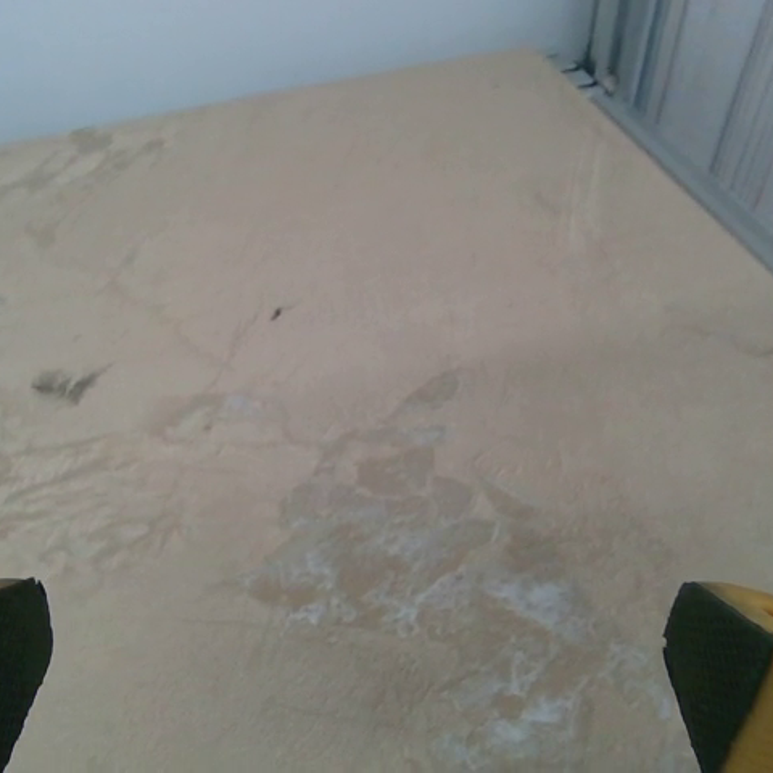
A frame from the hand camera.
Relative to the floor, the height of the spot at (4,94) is 1.6 centimetres.
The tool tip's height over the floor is 10.1 centimetres.
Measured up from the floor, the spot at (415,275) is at 0.0 centimetres.
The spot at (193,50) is 2.2 centimetres above the floor.
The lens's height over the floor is 19.2 centimetres.
